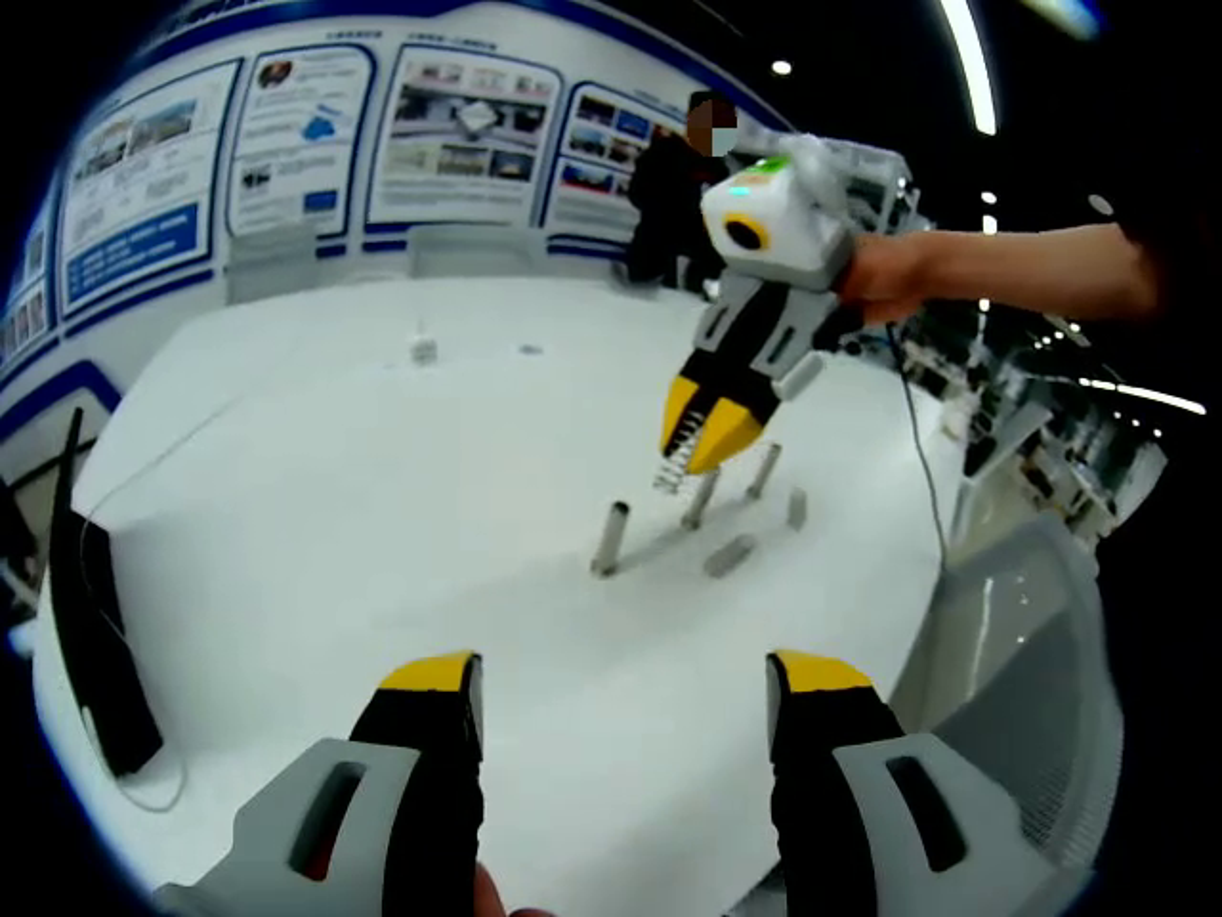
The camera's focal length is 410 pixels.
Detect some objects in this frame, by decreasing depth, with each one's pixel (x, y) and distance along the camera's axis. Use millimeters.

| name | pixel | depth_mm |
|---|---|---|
| wall poster | [604, 134] | 1847 |
| white chair | [461, 249] | 944 |
| metal cylinder | [797, 514] | 368 |
| metal cylinder | [692, 518] | 326 |
| metal cylinder | [724, 560] | 297 |
| metal cylinder | [604, 564] | 262 |
| metal cylinder | [810, 365] | 195 |

